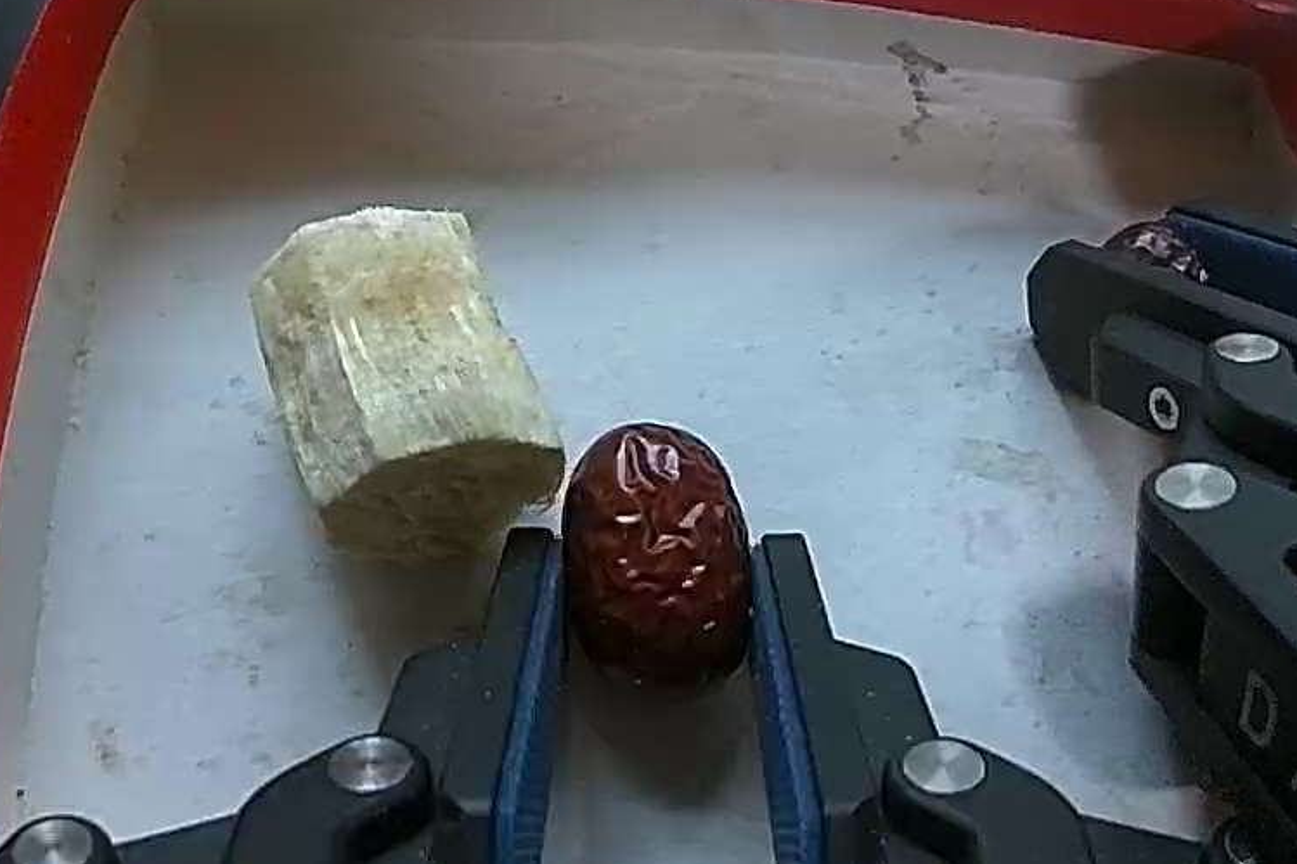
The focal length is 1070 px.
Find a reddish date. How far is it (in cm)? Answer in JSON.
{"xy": [657, 580], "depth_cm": 11.3}
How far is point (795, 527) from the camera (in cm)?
13.5
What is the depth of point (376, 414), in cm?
11.0
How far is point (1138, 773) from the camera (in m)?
0.121
